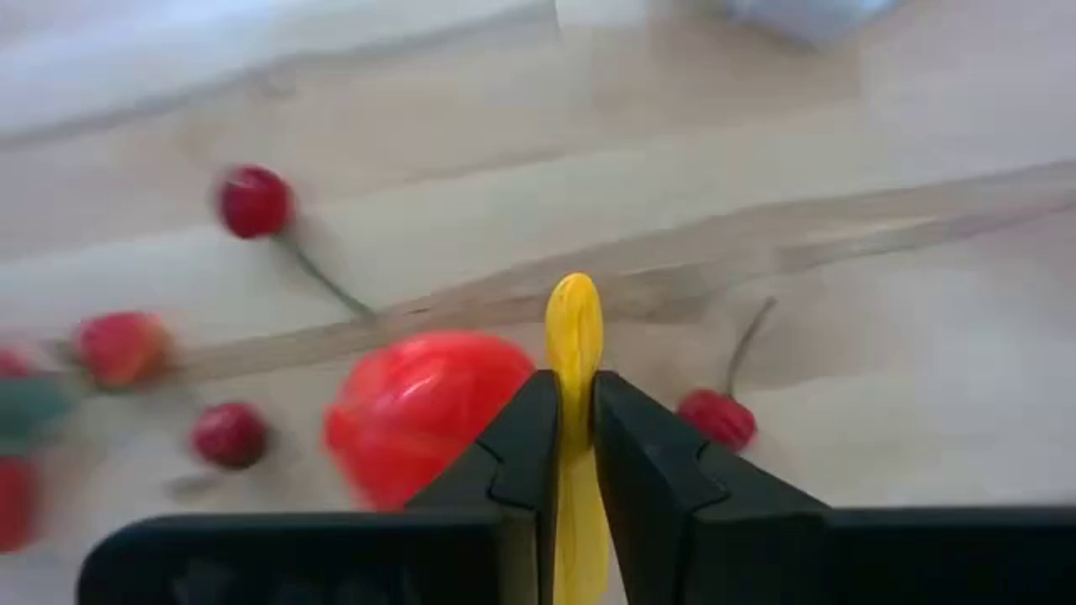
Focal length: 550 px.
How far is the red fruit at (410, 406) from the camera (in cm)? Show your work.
Actual size ≈ 5.4 cm
Opposite edges: (345, 472), (484, 333)
Size in the image = √((484 − 345)² + (472 − 333)²) = 197 px
Distance from the camera = focal length × actual size / size in the image = 550 × 5.4 / 197 = 15.1 cm
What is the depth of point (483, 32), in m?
0.197
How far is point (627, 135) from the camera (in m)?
0.188
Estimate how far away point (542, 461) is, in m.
0.068
